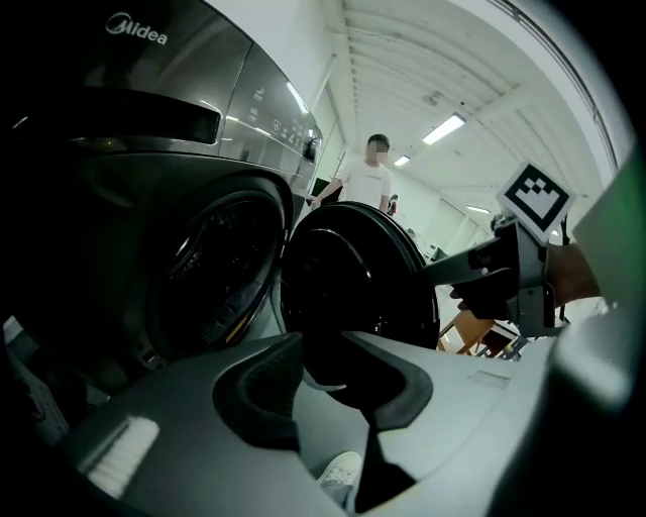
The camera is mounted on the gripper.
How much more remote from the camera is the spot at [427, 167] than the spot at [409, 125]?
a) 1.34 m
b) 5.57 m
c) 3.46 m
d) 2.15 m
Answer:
a) 1.34 m
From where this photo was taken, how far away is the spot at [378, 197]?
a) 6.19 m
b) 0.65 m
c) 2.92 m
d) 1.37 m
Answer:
d) 1.37 m
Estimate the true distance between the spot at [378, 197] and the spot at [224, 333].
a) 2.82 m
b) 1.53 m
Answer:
b) 1.53 m
